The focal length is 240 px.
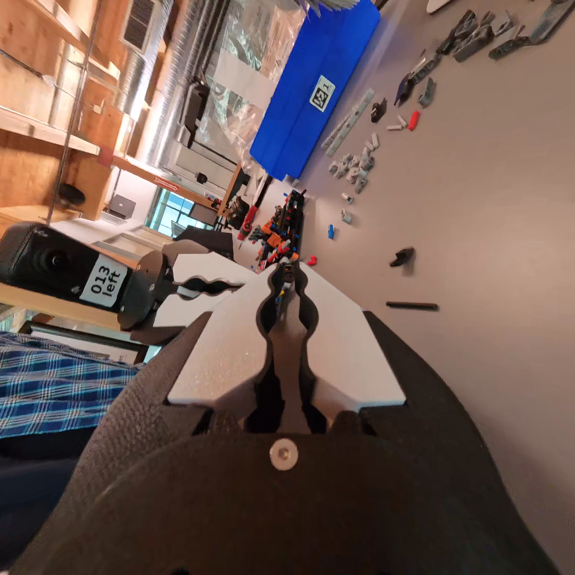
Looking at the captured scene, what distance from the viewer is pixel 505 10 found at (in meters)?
0.155

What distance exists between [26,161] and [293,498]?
5136mm

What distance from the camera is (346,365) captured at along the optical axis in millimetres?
73

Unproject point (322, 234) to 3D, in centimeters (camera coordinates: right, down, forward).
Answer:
(4.1, -6.1, 27.9)

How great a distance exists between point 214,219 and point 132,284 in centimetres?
279.3

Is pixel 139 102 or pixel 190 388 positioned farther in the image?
pixel 139 102

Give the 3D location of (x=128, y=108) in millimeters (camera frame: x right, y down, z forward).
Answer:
(-2518, -2831, 3823)

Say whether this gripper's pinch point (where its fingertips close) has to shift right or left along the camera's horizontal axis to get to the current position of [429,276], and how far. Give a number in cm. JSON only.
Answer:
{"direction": "right", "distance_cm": 7.9}

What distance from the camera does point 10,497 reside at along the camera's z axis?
6.83 inches

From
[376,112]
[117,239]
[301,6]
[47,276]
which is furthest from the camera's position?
[117,239]

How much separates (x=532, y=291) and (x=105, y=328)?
835 millimetres

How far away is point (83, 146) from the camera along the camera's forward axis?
3.784m

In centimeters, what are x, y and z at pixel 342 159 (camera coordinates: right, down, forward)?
(6.6, -15.4, 28.9)

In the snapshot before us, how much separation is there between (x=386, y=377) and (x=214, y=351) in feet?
0.172

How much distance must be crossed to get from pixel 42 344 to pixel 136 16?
515.7 cm

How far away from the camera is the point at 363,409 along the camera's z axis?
0.204 feet

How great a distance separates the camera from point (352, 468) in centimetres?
4.7

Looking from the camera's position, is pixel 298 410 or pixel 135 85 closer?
pixel 298 410

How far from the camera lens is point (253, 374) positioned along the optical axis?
0.229ft

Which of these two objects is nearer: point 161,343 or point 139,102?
point 161,343

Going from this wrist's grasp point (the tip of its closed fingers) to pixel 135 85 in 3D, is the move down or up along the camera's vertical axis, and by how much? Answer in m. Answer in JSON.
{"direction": "up", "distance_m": 3.086}

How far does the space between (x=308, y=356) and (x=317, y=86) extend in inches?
18.92

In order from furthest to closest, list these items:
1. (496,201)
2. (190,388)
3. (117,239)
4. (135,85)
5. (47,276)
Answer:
(117,239) → (135,85) → (47,276) → (496,201) → (190,388)

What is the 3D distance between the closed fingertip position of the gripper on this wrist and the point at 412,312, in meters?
0.077

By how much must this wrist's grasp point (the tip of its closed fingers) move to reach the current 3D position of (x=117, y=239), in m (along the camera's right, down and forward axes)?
(-3.208, -0.896, 4.393)

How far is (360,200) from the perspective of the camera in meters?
0.233

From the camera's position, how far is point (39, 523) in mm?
172
